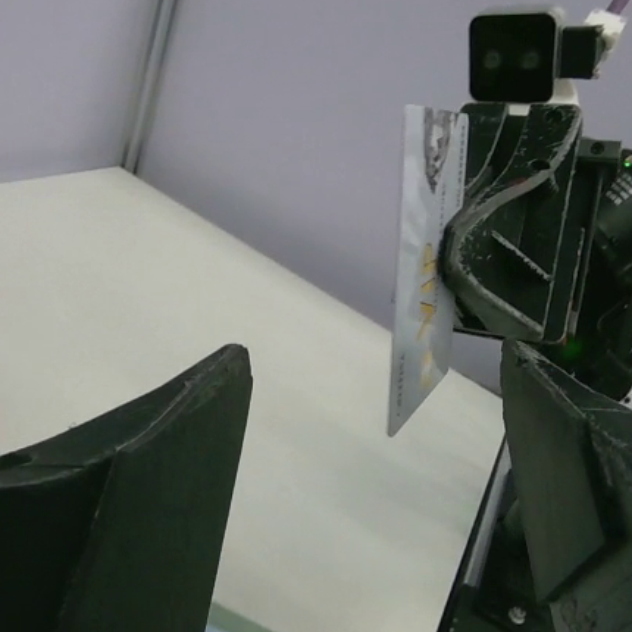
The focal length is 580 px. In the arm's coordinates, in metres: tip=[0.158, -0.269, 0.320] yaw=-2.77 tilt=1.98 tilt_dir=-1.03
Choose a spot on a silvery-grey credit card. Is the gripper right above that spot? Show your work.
Silvery-grey credit card: pixel (435, 133)
Spot straight below the gripper: below the picture
Gap right in the picture ~ -0.004 m
Gap up in the picture ~ 0.028 m
Picture right, in the arm's axes = (cos(yaw), sin(yaw)) = (cos(-2.77), sin(-2.77)) = (-0.932, -0.363)
Picture up, in the arm's axes = (-sin(yaw), cos(yaw)) = (0.363, -0.932)
Move = gap right * picture right + gap up * picture up = -0.004 * (-0.932, -0.363) + 0.028 * (0.363, -0.932) = (0.014, -0.025) m
New position = tip + move = (0.158, -0.269) + (0.014, -0.025) = (0.172, -0.294) m
Distance to move = sqrt(0.014**2 + (-0.025)**2) = 0.029 m
Lined up (within 0.02 m)? 0.029 >= 0.02, so no
